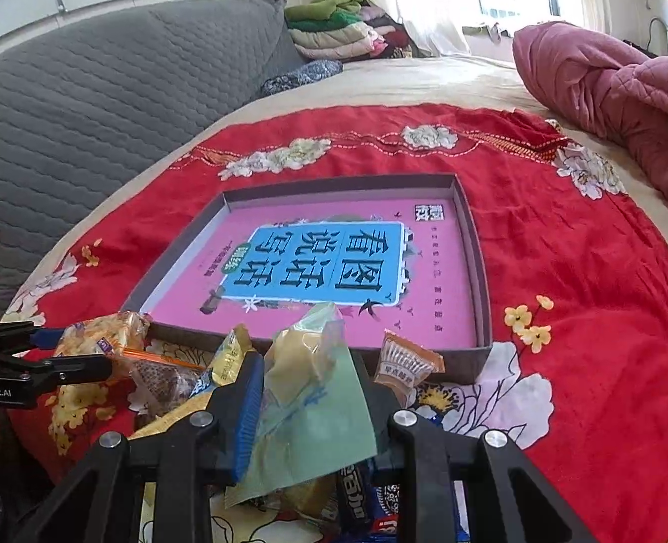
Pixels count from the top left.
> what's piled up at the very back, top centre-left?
a stack of folded fabrics
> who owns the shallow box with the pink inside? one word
Unknown
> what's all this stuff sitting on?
It's on a bed with a red floral cover.
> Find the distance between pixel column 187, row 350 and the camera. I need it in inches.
Estimated at 8.8 in.
